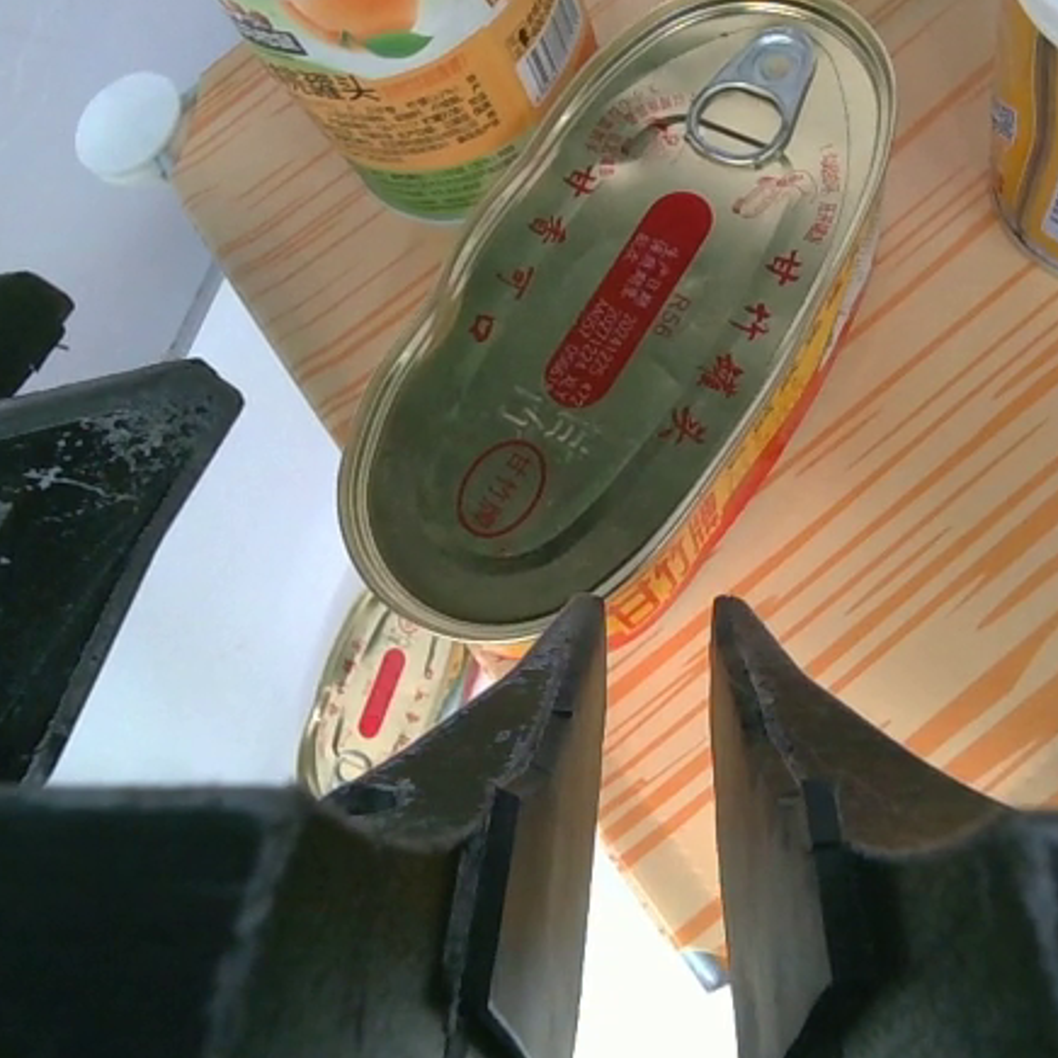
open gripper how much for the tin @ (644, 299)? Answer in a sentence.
It's about 77 millimeters across.
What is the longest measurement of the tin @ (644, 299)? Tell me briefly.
Best guess, 144 millimeters.
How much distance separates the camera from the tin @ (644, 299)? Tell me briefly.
Around 180 millimeters.
